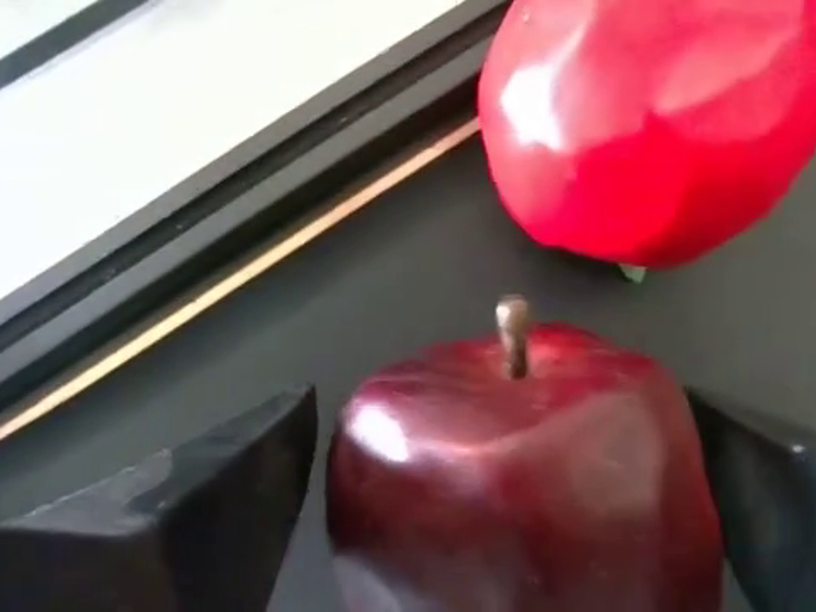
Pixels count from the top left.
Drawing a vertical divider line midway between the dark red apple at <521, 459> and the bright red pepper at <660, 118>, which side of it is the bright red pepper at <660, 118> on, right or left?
Right.

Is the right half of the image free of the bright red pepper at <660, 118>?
No.

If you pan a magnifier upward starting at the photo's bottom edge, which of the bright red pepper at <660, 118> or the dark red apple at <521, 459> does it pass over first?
The dark red apple.

